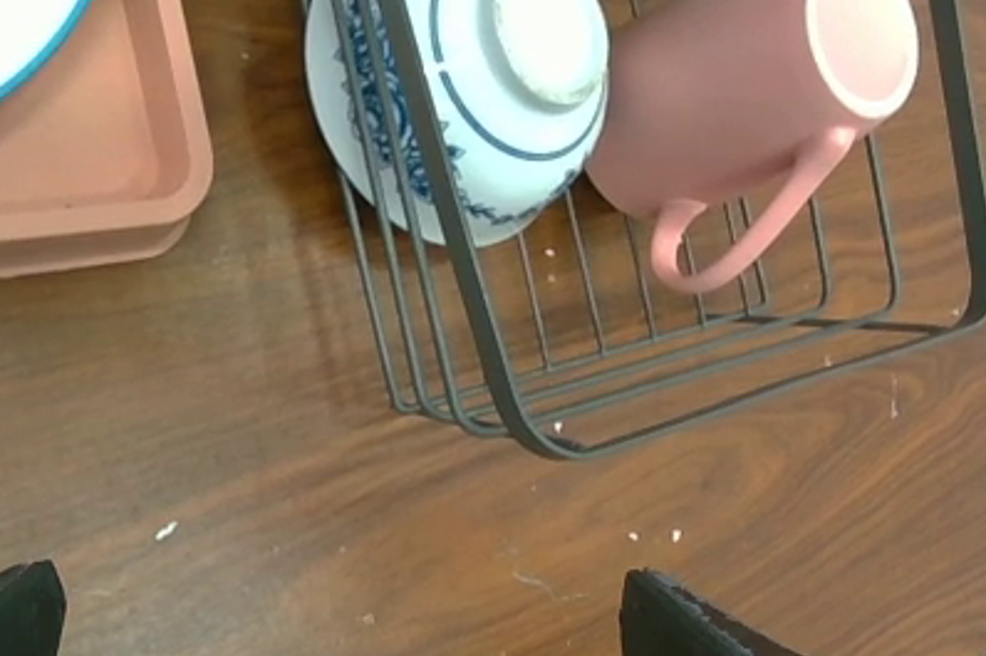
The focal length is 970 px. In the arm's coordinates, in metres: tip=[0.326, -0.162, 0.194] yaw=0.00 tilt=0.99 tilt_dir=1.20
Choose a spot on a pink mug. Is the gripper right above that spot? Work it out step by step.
Pink mug: at (746, 85)
Spot straight below the gripper: (75, 527)
Gap right in the picture ~ 0.196 m
Gap up in the picture ~ 0.151 m
Picture right, in the arm's axes = (cos(yaw), sin(yaw)) = (cos(0.00), sin(0.00)) = (1.000, 0.000)
Picture up, in the arm's axes = (-sin(yaw), cos(yaw)) = (0.000, 1.000)
Move = gap right * picture right + gap up * picture up = 0.196 * (1.000, 0.000) + 0.151 * (0.000, 1.000) = (0.196, 0.151) m
New position = tip + move = (0.326, -0.162) + (0.196, 0.151) = (0.522, -0.011) m
Length of the move = sqrt(0.196**2 + 0.151**2) = 0.247 m
Lined up (within 0.02 m)? 0.247 >= 0.02, so no
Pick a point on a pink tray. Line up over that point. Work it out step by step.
Pink tray: at (90, 169)
Spot straight below the gripper: (75, 527)
Gap right in the picture ~ -0.003 m
Gap up in the picture ~ 0.110 m
Picture right, in the arm's axes = (cos(yaw), sin(yaw)) = (cos(0.00), sin(0.00)) = (1.000, 0.000)
Picture up, in the arm's axes = (-sin(yaw), cos(yaw)) = (0.000, 1.000)
Move = gap right * picture right + gap up * picture up = -0.003 * (1.000, 0.000) + 0.110 * (0.000, 1.000) = (-0.003, 0.110) m
New position = tip + move = (0.326, -0.162) + (-0.003, 0.110) = (0.323, -0.052) m
Length of the move = sqrt((-0.003)**2 + 0.110**2) = 0.110 m
Lined up to begin with (within 0.02 m)? 0.110 >= 0.02, so no
